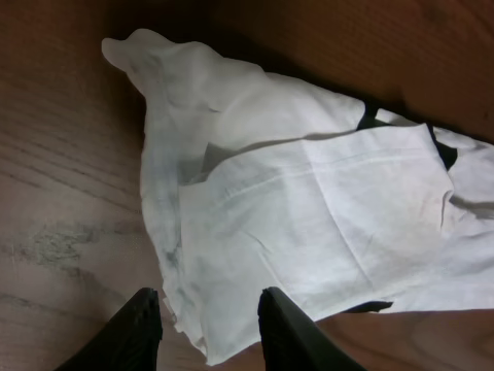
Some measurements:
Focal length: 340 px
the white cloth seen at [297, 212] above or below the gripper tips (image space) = above
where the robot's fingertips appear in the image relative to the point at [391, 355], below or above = above
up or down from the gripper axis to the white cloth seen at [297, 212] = down
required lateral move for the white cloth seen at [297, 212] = right
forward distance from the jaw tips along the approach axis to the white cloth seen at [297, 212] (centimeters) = 11
